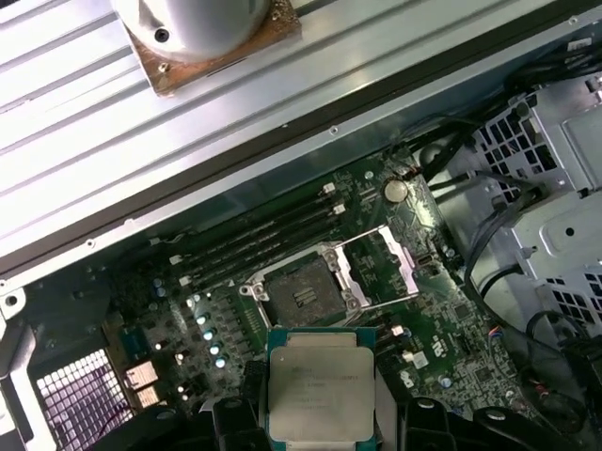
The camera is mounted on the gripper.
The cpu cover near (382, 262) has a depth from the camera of 13.2 inches.
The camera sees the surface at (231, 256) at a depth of 13.2 inches.
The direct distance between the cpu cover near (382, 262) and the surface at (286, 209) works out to 3.9 inches.
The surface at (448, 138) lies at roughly 14.0 inches from the camera.
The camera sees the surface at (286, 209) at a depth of 13.3 inches.
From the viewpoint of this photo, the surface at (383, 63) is 14.4 inches away.
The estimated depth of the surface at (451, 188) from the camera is 13.9 inches.
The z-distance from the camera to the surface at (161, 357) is 13.0 inches.
